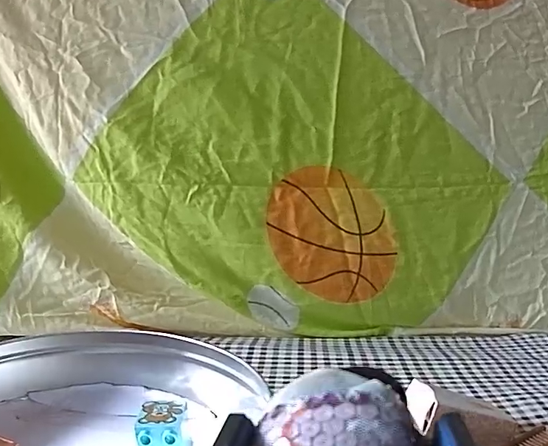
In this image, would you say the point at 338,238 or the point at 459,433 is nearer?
the point at 459,433

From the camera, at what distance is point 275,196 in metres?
0.50

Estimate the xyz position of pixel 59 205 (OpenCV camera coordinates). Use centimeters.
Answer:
(-26.4, -3.1, 51.2)

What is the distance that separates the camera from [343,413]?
99mm

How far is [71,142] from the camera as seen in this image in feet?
1.62

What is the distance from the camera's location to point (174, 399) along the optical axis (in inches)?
12.93

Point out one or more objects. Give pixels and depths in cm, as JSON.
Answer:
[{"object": "basketball-print sheet", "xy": [282, 100], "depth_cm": 49.6}, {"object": "light-blue toy block", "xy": [162, 433], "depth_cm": 24.3}]

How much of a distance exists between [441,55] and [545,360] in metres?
0.39

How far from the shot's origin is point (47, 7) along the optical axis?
0.47 metres

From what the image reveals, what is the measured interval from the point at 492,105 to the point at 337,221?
0.815 feet

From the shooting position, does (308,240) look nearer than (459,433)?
No

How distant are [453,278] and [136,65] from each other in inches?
18.03

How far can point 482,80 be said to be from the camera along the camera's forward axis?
50.6 cm

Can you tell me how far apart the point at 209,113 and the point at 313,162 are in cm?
13.0

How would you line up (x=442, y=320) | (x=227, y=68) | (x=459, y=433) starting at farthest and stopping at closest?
(x=442, y=320)
(x=227, y=68)
(x=459, y=433)

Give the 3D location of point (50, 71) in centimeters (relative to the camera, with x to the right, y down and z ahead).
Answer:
(-27.3, -19.2, 48.0)

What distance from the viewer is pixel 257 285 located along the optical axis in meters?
0.52

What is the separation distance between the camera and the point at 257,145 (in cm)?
49.8
